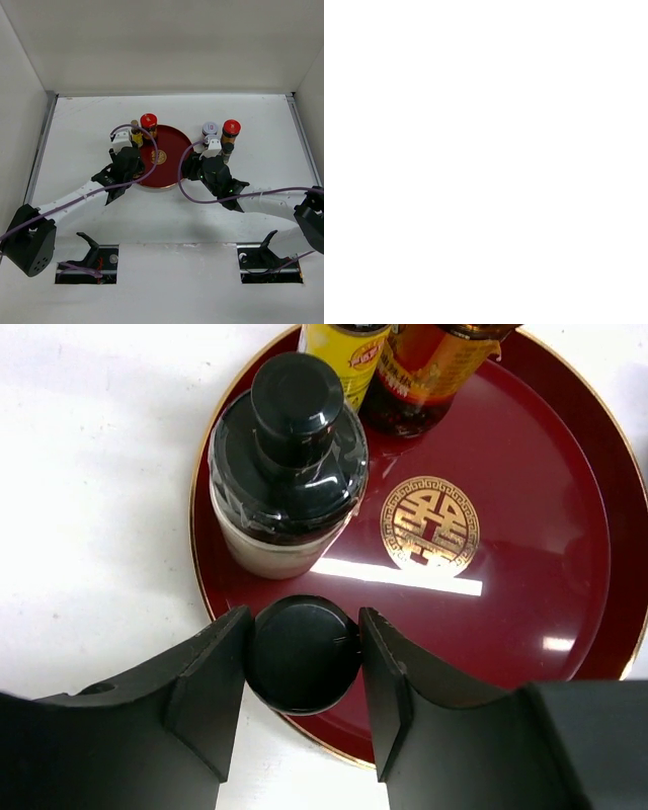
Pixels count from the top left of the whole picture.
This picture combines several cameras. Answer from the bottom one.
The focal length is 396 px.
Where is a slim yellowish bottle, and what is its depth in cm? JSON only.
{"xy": [342, 355], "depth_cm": 16.9}
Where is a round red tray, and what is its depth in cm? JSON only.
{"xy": [567, 526], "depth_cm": 27.8}
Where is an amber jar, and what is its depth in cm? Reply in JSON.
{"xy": [431, 375], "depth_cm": 20.1}
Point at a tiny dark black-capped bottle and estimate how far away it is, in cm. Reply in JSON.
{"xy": [302, 658], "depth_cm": 13.1}
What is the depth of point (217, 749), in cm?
10.4
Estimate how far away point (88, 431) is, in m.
0.238
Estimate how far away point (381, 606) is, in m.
0.249
